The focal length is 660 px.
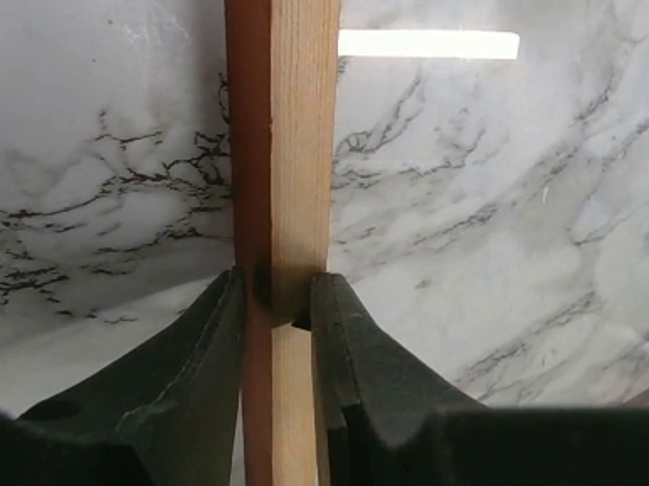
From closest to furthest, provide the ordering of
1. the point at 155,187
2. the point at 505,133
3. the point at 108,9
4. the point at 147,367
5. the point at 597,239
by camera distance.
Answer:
the point at 147,367
the point at 108,9
the point at 155,187
the point at 505,133
the point at 597,239

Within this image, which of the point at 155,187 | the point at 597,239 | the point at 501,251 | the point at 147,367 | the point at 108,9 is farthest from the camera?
the point at 597,239

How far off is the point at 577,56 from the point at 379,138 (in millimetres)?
69

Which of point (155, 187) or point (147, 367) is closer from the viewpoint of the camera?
point (147, 367)

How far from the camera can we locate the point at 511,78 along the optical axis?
177 mm

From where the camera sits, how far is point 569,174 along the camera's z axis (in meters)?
0.216

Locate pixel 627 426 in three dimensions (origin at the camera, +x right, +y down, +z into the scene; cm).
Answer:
(1.6, 0.9, 3.5)

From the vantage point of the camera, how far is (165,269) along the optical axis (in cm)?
14.9

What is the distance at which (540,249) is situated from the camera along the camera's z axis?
231mm

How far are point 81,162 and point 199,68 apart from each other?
29 mm

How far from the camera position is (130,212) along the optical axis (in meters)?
0.137

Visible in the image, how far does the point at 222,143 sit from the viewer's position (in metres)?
0.139

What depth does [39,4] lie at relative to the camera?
0.106 metres

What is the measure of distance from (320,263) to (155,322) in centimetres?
4.2

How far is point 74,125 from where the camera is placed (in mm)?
120

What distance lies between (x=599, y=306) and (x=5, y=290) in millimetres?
235

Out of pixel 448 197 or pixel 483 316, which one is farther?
pixel 483 316

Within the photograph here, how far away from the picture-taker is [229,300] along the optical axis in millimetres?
124

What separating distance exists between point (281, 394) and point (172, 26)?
91 millimetres

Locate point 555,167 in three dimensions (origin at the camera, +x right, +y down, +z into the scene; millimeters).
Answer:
(73, -24, 210)

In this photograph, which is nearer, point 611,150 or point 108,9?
point 108,9

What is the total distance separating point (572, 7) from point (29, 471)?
17.7 centimetres

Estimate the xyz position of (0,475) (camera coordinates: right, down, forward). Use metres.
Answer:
(-0.017, 0.013, 0.036)
